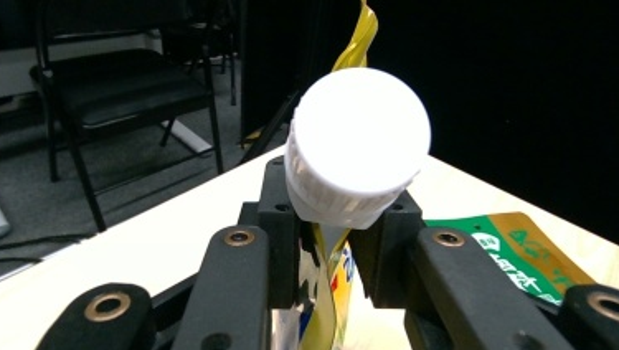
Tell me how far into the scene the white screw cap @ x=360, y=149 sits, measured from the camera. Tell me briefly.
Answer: Looks like 0.066 m.
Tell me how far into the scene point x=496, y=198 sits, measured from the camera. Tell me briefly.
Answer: Looks like 0.447 m.
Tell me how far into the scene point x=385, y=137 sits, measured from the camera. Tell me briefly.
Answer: Looks like 0.066 m.
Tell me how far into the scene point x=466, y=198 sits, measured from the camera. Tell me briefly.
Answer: Looks like 0.439 m.
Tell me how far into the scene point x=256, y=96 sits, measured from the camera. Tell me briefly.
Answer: Looks like 1.354 m.
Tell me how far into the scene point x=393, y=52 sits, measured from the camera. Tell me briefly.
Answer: Looks like 1.148 m.
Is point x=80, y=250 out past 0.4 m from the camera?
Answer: no
